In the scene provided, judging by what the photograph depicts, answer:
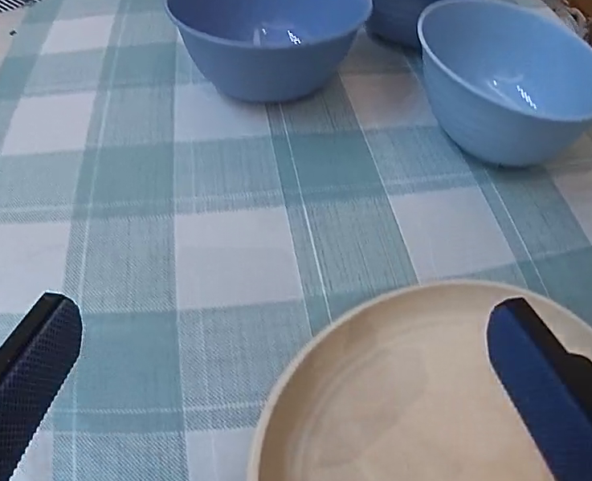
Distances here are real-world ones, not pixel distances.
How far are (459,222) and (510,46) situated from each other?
21.7 cm

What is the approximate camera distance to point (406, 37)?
0.55m

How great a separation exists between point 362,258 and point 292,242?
56 millimetres

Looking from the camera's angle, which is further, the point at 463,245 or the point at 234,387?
the point at 463,245

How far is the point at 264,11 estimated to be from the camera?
514 millimetres

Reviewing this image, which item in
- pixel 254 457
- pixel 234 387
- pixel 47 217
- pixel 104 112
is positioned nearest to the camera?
pixel 254 457

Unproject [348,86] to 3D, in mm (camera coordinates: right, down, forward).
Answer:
(57, -166, 511)

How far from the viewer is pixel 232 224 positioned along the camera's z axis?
392 millimetres

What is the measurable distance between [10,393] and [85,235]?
1.039 ft

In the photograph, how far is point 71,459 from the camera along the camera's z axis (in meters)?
0.27

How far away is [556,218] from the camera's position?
424 millimetres

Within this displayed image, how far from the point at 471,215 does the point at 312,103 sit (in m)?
0.20

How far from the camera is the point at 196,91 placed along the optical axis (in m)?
0.49

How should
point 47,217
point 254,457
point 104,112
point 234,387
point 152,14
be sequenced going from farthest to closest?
point 152,14
point 104,112
point 47,217
point 234,387
point 254,457

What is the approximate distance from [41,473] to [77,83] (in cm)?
40.6

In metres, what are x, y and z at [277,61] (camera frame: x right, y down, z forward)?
(-0.015, -0.150, 0.393)

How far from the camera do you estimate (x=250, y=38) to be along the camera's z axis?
0.52 metres

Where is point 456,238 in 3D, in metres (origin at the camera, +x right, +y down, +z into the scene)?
(0.135, 0.002, 0.401)

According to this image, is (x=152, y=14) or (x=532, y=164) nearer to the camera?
(x=532, y=164)

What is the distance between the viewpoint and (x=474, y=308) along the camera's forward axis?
0.32 metres

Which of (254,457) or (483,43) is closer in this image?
(254,457)

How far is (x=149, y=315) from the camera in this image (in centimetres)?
34.0

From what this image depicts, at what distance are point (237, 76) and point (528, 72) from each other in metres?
0.31
